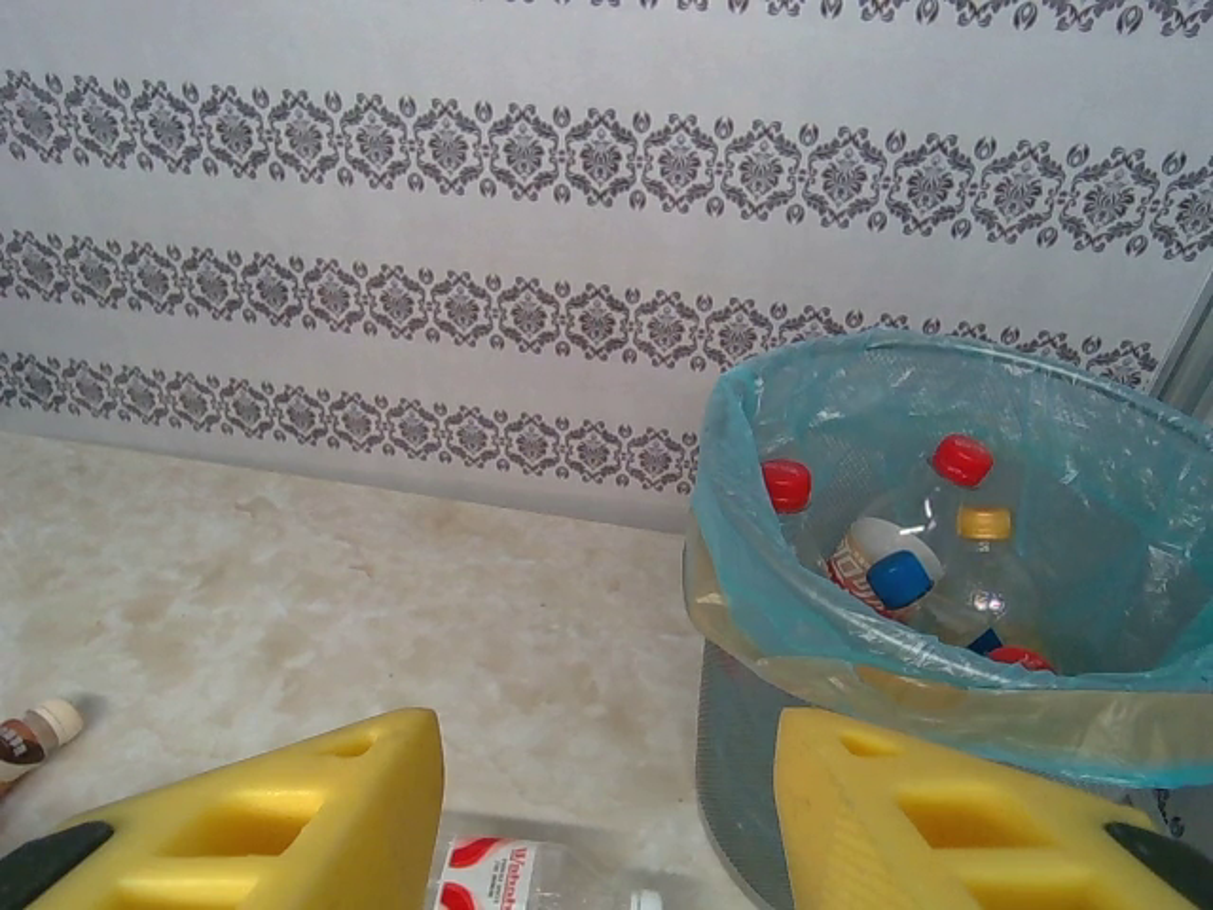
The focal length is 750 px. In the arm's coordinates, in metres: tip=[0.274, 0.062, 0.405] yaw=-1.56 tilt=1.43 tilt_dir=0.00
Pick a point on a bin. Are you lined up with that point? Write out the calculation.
Bin: at (759, 761)
Going straight down, the gripper lands: below the picture
Error right in the picture ≈ 0.091 m
Error up in the picture ≈ 0.191 m
Picture right, in the arm's axes = (cos(yaw), sin(yaw)) = (cos(-1.56), sin(-1.56)) = (0.011, -1.000)
Picture up, in the arm's axes = (-sin(yaw), cos(yaw)) = (1.000, 0.011)
Move = error right * picture right + error up * picture up = 0.091 * (0.011, -1.000) + 0.191 * (1.000, 0.011) = (0.192, -0.089) m
New position = tip + move = (0.274, 0.062) + (0.192, -0.089) = (0.466, -0.027) m
Length of the move = sqrt(0.192^2 + (-0.089)^2) = 0.212 m
Lined up (within 0.02 m)? 0.212 >= 0.02, so no
